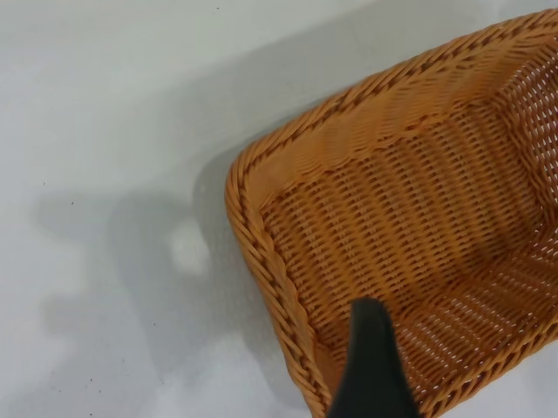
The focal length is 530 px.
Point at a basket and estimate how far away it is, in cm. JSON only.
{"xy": [405, 195], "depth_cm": 42.6}
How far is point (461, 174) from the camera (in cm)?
44.1
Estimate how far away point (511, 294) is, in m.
0.411
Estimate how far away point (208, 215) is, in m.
0.396
